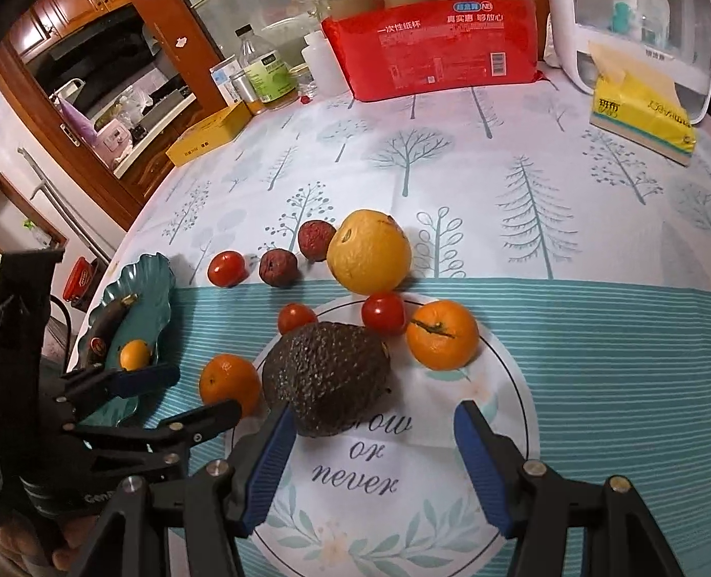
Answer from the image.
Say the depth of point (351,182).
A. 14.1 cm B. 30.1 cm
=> B.
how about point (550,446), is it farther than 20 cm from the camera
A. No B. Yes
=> A.
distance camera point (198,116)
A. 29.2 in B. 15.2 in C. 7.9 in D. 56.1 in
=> D.
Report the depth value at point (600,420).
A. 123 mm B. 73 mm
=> A.
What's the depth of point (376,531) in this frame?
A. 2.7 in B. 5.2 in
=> B.
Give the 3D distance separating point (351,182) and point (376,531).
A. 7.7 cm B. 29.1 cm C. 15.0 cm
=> B.
